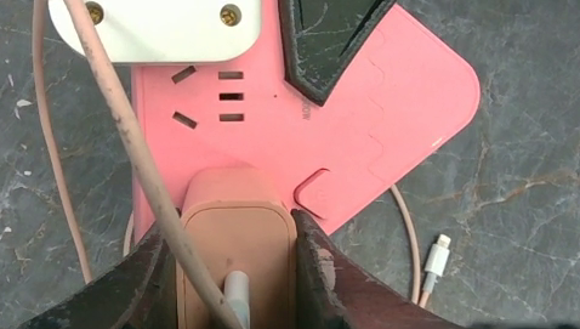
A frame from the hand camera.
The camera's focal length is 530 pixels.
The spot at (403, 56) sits 6.4 in from the camera.
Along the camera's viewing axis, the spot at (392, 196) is 11.0 in out.
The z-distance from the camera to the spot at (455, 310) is 10.4 in.
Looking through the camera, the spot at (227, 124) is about 5.9 in away.
